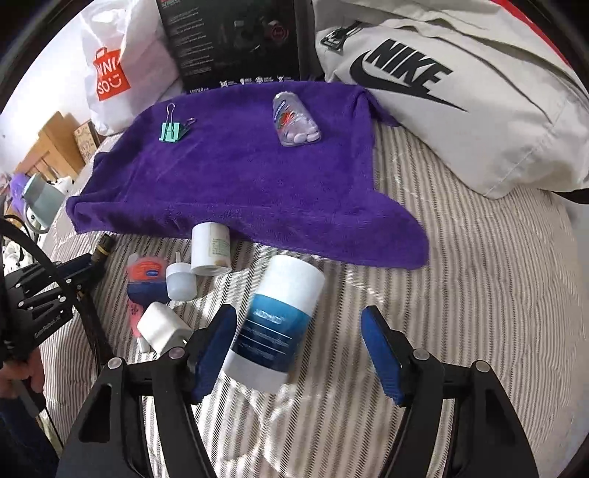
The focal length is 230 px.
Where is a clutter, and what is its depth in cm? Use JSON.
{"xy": [258, 360], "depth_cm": 10.6}
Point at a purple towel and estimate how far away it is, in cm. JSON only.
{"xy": [311, 198], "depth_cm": 18.0}
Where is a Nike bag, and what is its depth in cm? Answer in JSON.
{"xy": [459, 105], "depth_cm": 13.0}
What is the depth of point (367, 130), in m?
0.172
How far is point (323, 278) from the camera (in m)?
0.130
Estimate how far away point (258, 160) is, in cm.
20.5
